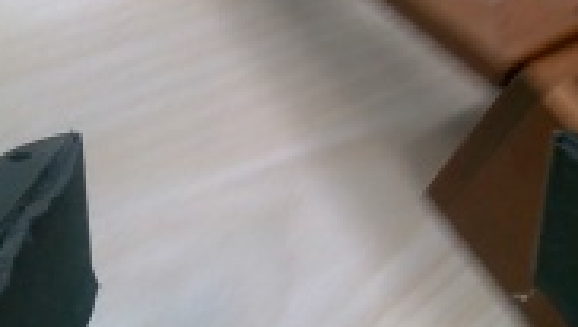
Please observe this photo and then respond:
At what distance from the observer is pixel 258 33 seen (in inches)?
7.70

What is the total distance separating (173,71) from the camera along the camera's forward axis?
181 millimetres

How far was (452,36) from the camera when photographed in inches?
5.82

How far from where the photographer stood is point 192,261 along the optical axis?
15.4 centimetres

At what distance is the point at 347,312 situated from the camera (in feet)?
0.515

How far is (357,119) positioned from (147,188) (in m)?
0.061

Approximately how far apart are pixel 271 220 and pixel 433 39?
0.056 metres

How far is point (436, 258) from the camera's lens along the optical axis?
0.170 m

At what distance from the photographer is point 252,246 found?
16.0 cm

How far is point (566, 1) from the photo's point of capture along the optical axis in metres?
0.156

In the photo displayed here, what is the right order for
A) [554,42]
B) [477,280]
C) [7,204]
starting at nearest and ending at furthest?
[7,204], [554,42], [477,280]

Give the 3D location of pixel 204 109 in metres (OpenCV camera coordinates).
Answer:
(-0.022, -0.014, 0.177)

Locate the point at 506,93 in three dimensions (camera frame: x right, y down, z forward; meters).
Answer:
(0.045, -0.015, 0.145)

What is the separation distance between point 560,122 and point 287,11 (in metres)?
0.093

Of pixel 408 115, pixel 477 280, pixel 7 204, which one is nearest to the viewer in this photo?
pixel 7 204

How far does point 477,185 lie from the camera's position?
16.3cm

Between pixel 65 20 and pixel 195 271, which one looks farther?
pixel 65 20

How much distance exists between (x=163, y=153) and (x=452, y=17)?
0.243 feet

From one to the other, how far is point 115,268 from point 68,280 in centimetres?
6.5

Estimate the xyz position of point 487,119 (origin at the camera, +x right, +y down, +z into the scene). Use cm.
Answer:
(4.3, -1.0, 15.2)

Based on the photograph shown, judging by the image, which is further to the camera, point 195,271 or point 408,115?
point 408,115
